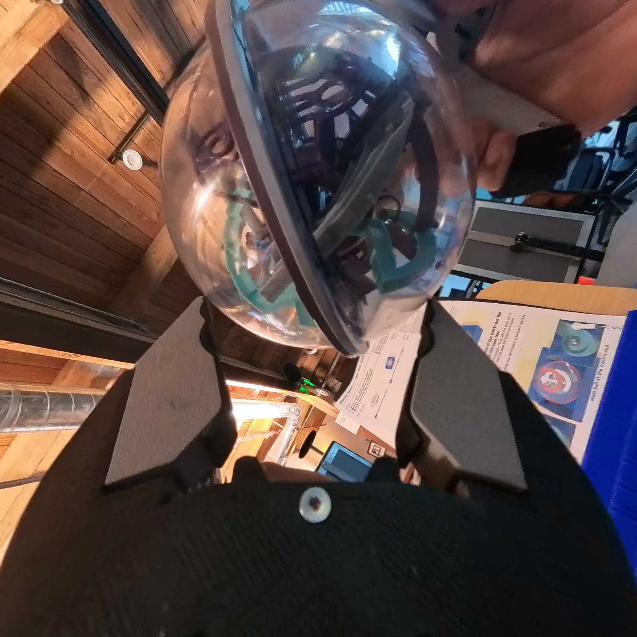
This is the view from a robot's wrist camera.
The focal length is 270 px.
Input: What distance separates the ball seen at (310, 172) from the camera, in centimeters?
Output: Approximately 7.8 cm.
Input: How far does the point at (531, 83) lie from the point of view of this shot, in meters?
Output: Approximately 0.138 m.
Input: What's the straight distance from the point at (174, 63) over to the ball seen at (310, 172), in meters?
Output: Approximately 2.957 m.
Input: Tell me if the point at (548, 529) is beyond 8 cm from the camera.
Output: No.
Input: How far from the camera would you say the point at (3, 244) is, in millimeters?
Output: Approximately 1644 mm.
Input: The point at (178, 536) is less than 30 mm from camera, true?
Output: No.
